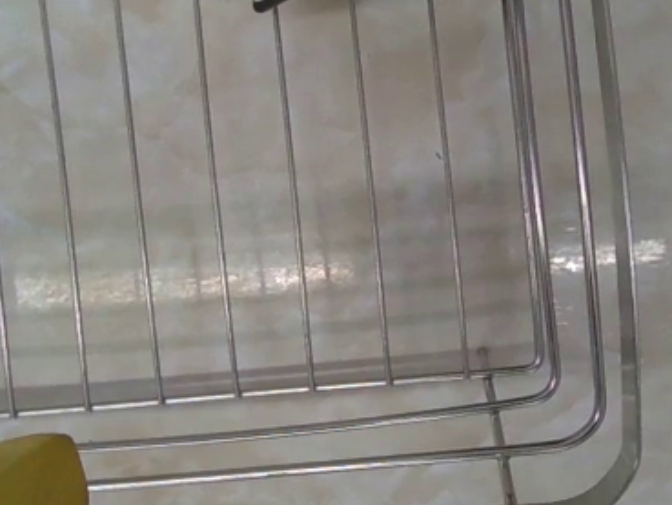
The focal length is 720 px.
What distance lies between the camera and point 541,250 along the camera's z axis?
0.288m

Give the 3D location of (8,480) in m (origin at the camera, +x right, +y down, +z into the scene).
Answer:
(-0.036, 0.025, 0.086)

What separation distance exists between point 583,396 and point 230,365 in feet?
0.487

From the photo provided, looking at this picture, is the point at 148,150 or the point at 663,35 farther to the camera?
the point at 148,150

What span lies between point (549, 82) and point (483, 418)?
0.142 meters

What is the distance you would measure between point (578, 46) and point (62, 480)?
25.2 centimetres

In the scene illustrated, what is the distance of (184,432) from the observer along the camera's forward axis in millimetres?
319

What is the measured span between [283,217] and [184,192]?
0.141 ft

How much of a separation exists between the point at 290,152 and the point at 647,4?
15.9 centimetres

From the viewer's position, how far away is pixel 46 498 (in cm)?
9.3

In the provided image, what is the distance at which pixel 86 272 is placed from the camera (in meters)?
0.320

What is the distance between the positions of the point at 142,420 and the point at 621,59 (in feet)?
0.824

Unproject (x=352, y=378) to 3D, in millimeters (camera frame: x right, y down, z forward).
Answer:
(8, 52, 306)

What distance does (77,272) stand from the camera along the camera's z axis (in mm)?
320

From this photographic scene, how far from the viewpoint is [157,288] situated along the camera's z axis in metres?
0.316

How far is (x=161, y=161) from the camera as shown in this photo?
31.0cm

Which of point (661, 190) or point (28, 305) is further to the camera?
point (28, 305)

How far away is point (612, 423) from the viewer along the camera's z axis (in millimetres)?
291

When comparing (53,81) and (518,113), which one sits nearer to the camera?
(518,113)

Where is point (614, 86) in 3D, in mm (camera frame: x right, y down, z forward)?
(111, -66, 271)

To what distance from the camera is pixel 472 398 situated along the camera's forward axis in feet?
0.981
